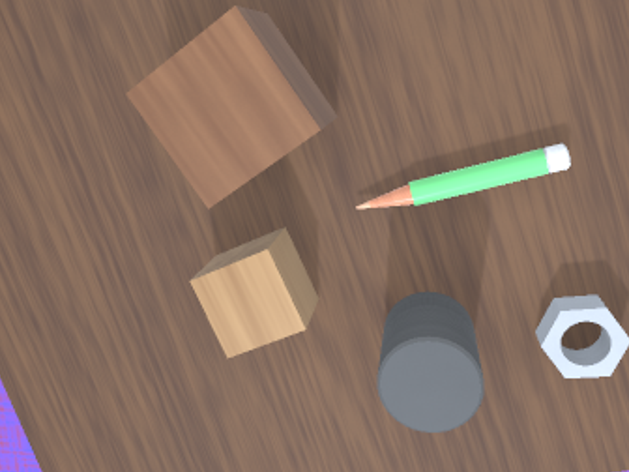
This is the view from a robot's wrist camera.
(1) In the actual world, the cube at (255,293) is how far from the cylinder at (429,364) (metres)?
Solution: roughly 0.080 metres
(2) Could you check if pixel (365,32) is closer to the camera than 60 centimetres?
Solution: yes
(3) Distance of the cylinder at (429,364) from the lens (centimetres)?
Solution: roughly 27.6 centimetres
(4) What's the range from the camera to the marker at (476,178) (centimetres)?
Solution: roughly 30.0 centimetres
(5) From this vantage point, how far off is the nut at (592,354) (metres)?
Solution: roughly 0.315 metres
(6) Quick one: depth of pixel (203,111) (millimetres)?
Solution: roughly 264 millimetres
